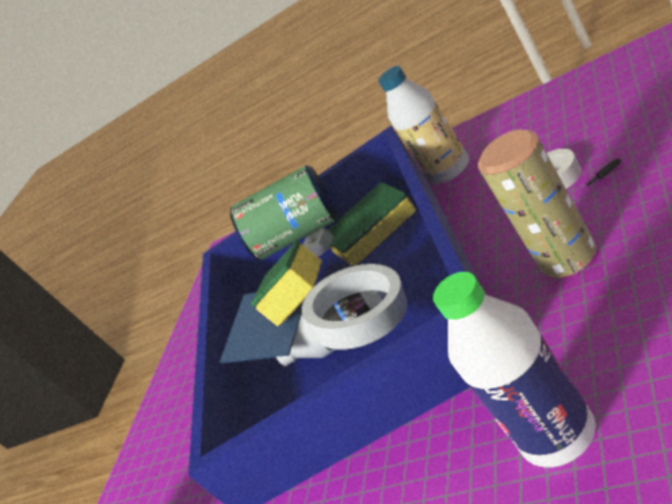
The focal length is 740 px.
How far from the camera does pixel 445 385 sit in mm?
633

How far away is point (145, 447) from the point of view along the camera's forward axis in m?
0.874

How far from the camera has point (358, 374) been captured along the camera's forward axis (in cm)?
61.6

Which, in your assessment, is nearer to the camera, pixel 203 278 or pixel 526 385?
pixel 526 385

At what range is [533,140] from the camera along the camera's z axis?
60.8cm

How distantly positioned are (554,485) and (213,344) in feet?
1.407

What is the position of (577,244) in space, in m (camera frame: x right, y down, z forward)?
(0.210, -0.006, 0.647)

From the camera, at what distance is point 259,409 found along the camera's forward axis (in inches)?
31.08

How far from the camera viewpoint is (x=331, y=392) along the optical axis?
24.49 inches

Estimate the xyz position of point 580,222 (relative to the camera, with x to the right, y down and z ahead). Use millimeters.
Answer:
(212, -25, 648)

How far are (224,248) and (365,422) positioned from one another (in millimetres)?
409

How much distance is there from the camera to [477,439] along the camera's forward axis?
59.0 centimetres

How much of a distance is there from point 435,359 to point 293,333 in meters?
0.185

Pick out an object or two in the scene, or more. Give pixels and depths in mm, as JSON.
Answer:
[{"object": "sponge", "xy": [370, 222], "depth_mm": 881}, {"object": "tile", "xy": [259, 333], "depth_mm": 778}, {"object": "bottle", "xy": [423, 126], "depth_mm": 873}]

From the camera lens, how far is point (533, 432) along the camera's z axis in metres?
0.509

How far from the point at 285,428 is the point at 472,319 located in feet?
0.778
